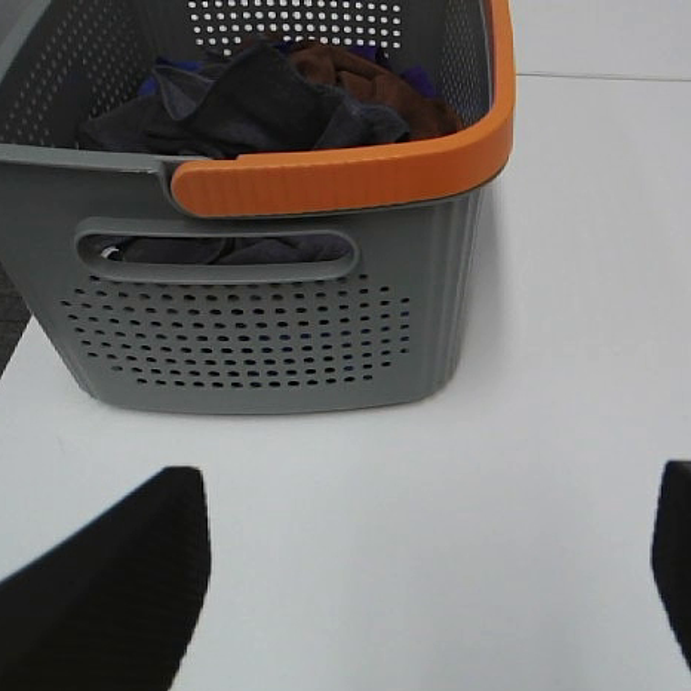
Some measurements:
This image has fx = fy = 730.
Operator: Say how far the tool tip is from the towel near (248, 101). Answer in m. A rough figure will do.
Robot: 0.37 metres.
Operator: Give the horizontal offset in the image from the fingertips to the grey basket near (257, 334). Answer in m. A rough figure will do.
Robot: Left 0.08 metres.
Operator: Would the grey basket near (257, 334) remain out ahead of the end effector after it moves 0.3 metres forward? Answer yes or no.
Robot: No.
